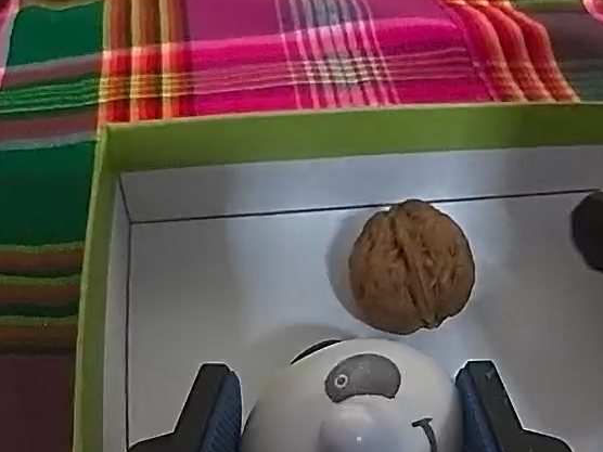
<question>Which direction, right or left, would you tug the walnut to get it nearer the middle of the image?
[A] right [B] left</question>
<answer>B</answer>
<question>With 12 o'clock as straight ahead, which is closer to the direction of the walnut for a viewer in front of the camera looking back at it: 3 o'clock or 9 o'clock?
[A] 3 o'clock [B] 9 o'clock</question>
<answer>B</answer>
